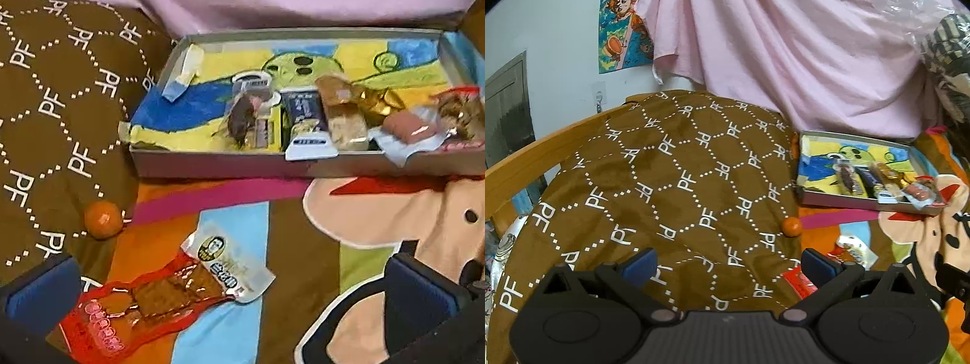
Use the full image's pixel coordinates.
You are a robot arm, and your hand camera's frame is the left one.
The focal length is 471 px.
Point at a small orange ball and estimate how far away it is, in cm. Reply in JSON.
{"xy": [102, 219], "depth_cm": 41.1}
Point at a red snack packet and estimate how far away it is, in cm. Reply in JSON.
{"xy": [138, 307], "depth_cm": 34.7}
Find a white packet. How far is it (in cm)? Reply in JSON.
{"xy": [230, 267], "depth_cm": 37.8}
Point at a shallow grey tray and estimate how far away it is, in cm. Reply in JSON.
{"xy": [227, 164], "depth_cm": 43.8}
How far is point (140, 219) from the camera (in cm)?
44.1
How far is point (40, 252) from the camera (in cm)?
39.2
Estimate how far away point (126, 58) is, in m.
0.552
